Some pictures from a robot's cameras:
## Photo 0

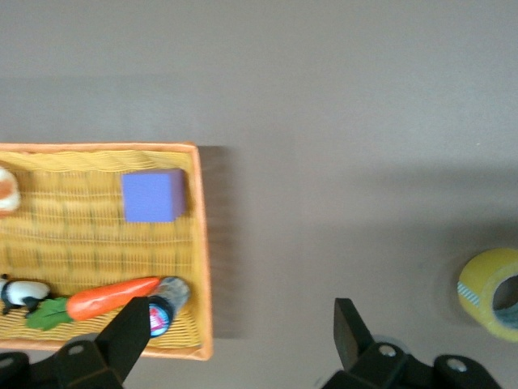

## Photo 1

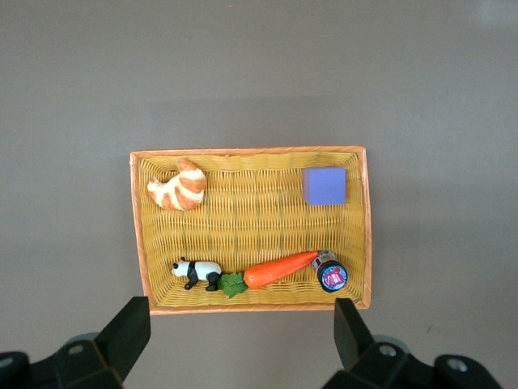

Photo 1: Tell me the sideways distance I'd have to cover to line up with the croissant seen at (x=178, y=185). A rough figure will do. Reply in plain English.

Probably 0.13 metres left.

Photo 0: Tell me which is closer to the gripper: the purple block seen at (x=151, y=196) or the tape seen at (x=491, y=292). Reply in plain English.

Pretty sure it's the purple block.

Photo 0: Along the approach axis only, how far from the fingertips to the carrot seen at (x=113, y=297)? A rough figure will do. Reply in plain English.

Something like 0.27 metres.

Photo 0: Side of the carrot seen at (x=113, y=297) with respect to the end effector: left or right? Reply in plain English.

I'd say left.

